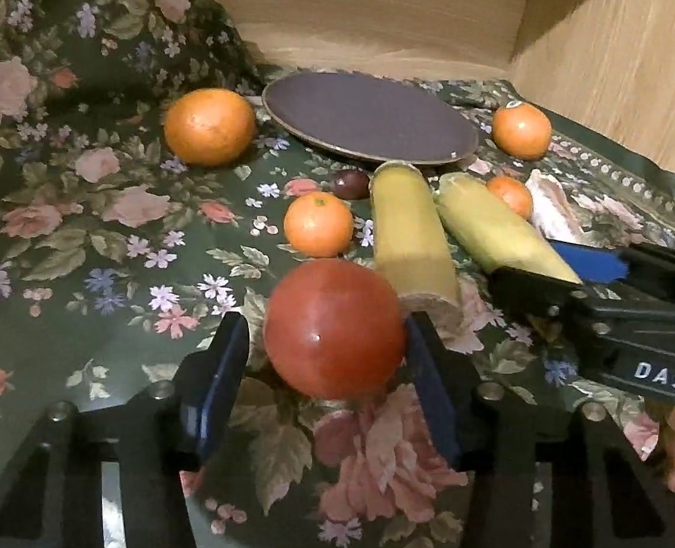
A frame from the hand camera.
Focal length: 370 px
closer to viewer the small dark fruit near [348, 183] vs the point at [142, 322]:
the point at [142, 322]
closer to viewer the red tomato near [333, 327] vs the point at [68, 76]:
the red tomato near [333, 327]
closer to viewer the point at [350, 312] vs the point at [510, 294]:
the point at [350, 312]
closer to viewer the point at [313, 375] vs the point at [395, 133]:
the point at [313, 375]
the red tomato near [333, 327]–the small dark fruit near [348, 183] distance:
0.143 m
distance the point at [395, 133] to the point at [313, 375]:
0.252 m
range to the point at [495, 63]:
0.467 m
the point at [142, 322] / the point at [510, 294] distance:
0.159 m
